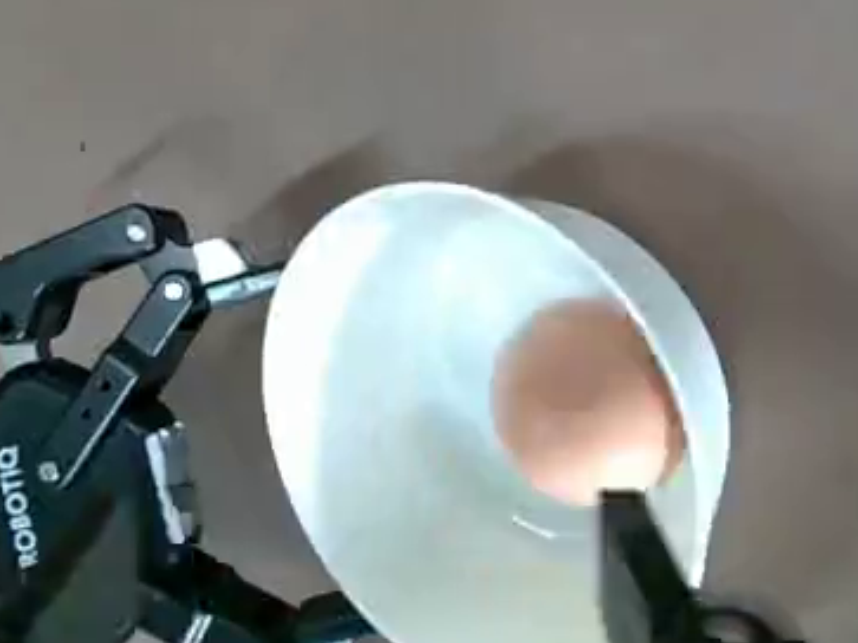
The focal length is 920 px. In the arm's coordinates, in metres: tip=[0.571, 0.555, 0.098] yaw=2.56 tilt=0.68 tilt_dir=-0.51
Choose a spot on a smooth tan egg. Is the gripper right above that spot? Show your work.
Smooth tan egg: pixel (585, 410)
Going straight down, the gripper lands at: (578, 386)
Offset right in the picture ~ 0.002 m
Offset up in the picture ~ -0.005 m
Picture right, in the arm's axes = (cos(yaw), sin(yaw)) = (cos(2.56), sin(2.56)) = (-0.836, 0.549)
Picture up, in the arm's axes = (-sin(yaw), cos(yaw)) = (-0.549, -0.836)
Move = offset right * picture right + offset up * picture up = 0.002 * (-0.836, 0.549) + (-0.005) * (-0.549, -0.836) = (0.001, 0.005) m
Target = tip + move = (0.571, 0.555) + (0.001, 0.005) = (0.572, 0.560) m
Distance to move = sqrt(0.001**2 + 0.005**2) = 0.005 m
Lined up (within 0.02 m)? 0.005 < 0.02, so yes
